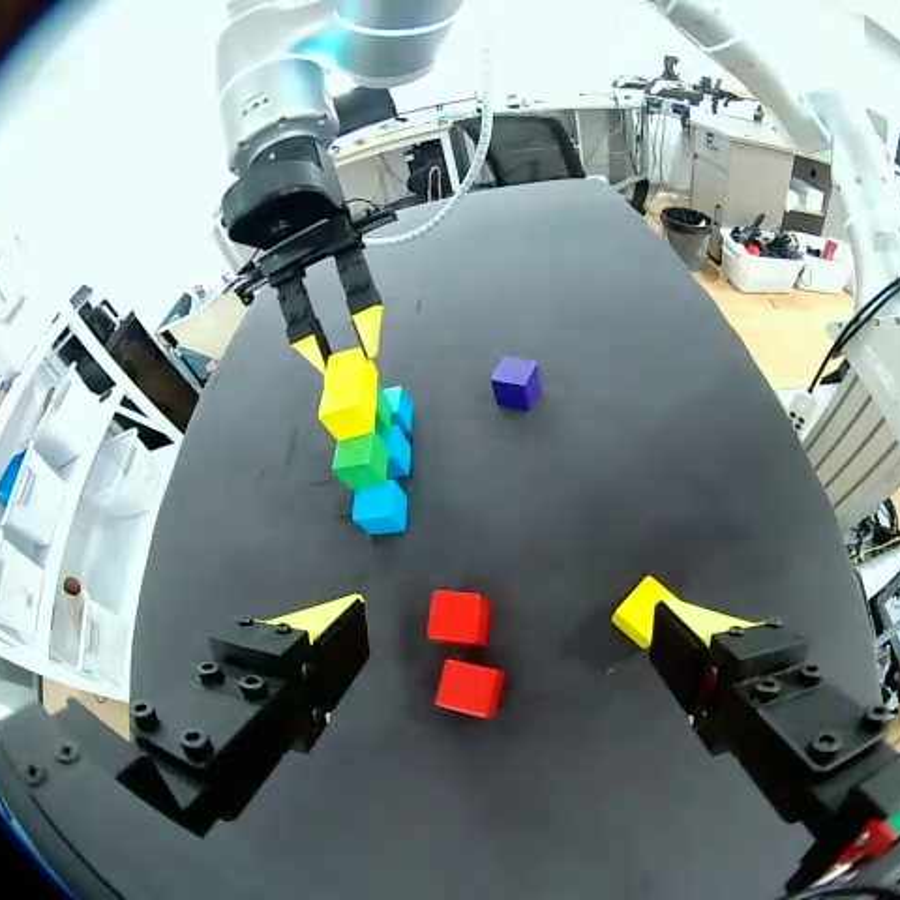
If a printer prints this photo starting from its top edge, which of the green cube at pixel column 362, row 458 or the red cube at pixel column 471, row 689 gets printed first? the green cube
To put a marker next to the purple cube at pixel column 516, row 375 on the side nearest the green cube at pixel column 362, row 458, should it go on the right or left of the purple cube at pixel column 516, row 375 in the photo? left
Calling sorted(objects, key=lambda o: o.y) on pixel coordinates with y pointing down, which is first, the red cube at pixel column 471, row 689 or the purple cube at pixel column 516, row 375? the purple cube
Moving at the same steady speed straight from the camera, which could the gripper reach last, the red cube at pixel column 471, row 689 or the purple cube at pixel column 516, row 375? the purple cube
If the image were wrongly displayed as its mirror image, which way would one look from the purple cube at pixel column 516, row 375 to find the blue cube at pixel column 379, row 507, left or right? right
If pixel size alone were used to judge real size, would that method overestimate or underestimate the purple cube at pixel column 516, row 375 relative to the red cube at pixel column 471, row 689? underestimate
